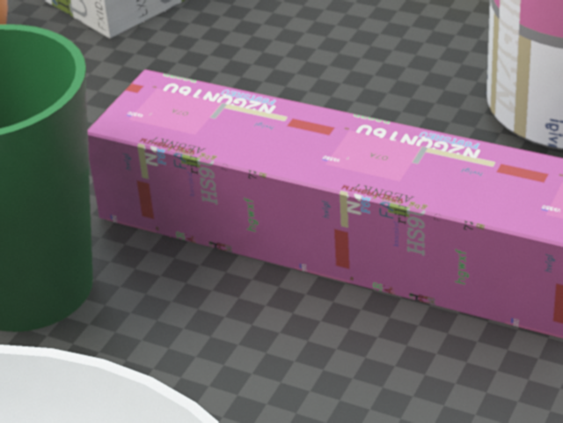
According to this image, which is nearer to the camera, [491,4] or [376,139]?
[376,139]

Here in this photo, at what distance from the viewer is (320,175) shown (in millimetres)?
490

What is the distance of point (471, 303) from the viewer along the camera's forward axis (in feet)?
1.60

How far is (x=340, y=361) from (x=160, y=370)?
6.0cm

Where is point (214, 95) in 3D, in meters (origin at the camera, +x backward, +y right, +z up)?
(-0.532, -0.025, 0.043)

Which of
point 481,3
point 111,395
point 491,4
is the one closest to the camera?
point 111,395

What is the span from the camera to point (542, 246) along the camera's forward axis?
45.8 cm

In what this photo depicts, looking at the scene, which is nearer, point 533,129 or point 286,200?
point 286,200

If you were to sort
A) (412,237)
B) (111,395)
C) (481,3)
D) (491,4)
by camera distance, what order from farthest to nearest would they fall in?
(481,3) → (491,4) → (412,237) → (111,395)

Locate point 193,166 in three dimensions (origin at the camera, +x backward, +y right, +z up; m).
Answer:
(-0.505, -0.031, 0.016)

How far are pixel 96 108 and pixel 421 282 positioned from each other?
182 mm

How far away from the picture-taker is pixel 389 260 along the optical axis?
491 mm

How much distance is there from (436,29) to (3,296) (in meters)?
0.25

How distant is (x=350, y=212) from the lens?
0.48 m

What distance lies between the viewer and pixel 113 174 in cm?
52.5

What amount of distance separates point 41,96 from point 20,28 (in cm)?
2.5

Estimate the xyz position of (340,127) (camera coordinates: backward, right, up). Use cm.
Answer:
(-51.1, 2.1, 3.0)

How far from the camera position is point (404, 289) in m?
0.50

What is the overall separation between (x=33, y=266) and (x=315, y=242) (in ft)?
0.32

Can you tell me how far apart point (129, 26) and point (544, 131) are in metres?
0.20

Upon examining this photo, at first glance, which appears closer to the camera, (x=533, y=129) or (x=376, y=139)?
(x=376, y=139)

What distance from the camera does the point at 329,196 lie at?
48.5 cm

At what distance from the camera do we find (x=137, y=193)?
1.725 feet
